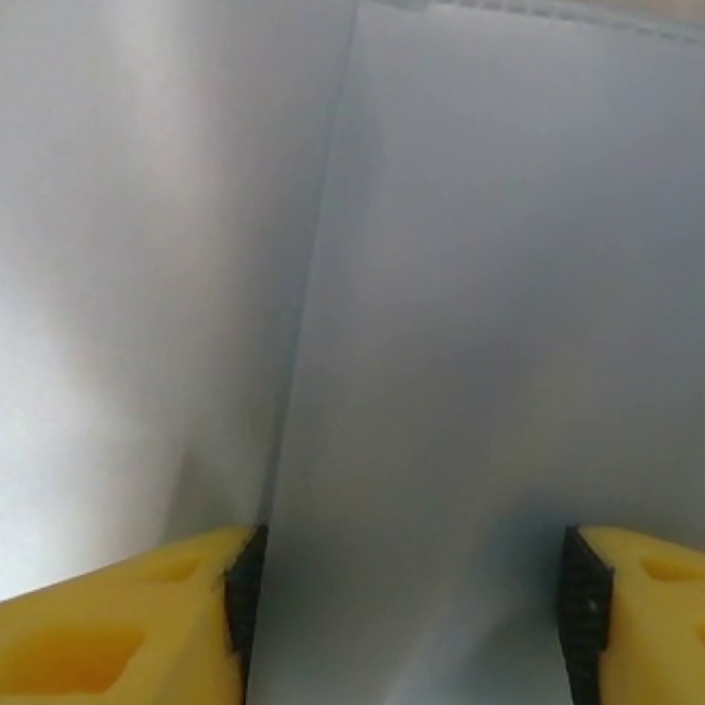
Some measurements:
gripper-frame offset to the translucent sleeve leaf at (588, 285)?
right: 0.7 in, up: 1.3 in, forward: 0.3 in
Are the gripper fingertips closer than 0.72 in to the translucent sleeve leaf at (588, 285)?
no
